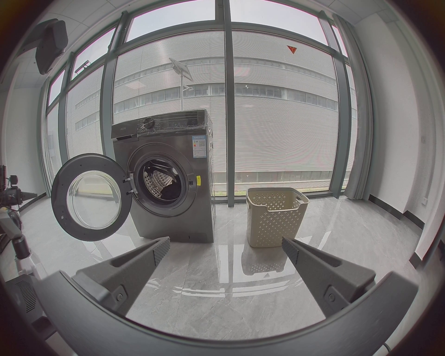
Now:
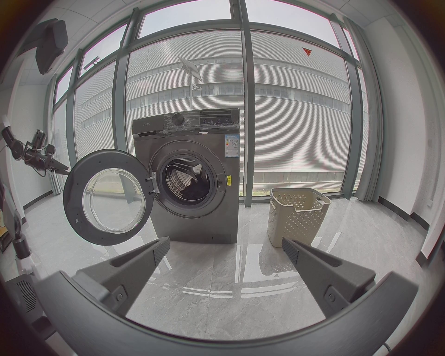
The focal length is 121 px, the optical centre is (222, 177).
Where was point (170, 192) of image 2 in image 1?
[148, 192]
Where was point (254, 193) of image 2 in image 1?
[238, 193]
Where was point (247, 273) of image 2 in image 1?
[222, 272]
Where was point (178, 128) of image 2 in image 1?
[149, 131]
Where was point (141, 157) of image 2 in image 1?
[119, 159]
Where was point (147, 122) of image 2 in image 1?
[123, 127]
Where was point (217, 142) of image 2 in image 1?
[185, 143]
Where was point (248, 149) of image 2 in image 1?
[228, 149]
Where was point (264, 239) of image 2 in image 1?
[245, 239]
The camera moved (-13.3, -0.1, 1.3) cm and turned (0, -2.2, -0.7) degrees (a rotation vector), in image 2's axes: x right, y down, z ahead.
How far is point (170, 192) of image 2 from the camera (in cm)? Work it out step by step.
Match in image 1: (148, 192)
Lens distortion: too large to triangulate
Depth ≈ 69.6 cm
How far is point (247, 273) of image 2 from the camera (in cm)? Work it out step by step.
Match in image 1: (222, 272)
Lens distortion: too large to triangulate
Depth ≈ 55.8 cm
